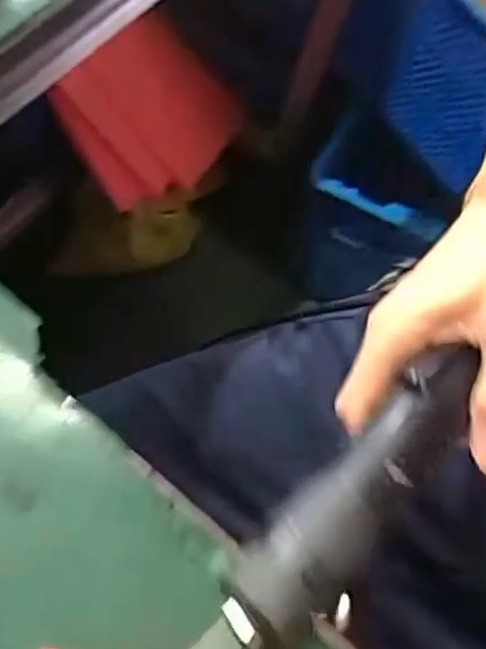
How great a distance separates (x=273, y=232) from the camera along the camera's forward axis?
1.206 meters

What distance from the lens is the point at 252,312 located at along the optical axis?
1.277 meters

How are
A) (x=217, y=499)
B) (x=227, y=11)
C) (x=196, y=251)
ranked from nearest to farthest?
(x=217, y=499) < (x=227, y=11) < (x=196, y=251)

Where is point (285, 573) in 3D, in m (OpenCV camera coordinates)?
(0.016, 0.095, 0.211)

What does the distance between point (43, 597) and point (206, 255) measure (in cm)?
100.9

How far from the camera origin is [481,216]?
303 millimetres

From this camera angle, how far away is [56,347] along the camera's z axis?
114.1 cm

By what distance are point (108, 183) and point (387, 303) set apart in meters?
0.766

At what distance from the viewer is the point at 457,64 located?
2.785 ft

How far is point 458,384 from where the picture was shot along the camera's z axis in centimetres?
27.1

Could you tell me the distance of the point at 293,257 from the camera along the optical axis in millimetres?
1237

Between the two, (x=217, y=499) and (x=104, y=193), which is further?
(x=104, y=193)

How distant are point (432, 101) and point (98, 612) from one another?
0.849 m

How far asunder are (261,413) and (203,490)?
0.260ft

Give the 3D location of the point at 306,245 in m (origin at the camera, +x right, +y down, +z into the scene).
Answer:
(0.122, -0.155, 1.231)

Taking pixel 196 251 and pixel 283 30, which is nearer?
pixel 283 30

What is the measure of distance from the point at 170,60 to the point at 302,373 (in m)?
0.714

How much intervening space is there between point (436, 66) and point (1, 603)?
0.871 m

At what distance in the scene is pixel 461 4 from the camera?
0.812 metres

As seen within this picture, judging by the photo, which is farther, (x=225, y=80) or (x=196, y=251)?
(x=196, y=251)

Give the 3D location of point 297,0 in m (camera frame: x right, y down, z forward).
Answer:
(0.074, -0.493, 0.957)

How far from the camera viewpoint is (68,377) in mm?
1173

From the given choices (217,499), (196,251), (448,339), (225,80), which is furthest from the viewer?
(196,251)
